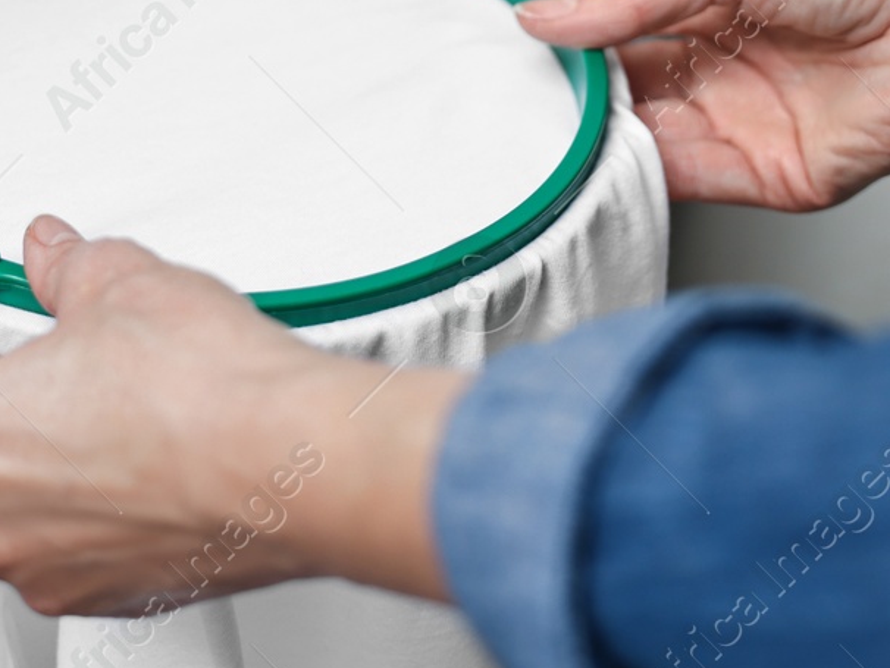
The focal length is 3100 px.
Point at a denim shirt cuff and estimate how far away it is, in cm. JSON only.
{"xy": [552, 480], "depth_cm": 71.3}
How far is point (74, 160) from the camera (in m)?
0.955
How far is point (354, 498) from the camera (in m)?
0.767
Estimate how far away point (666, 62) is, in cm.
105.1
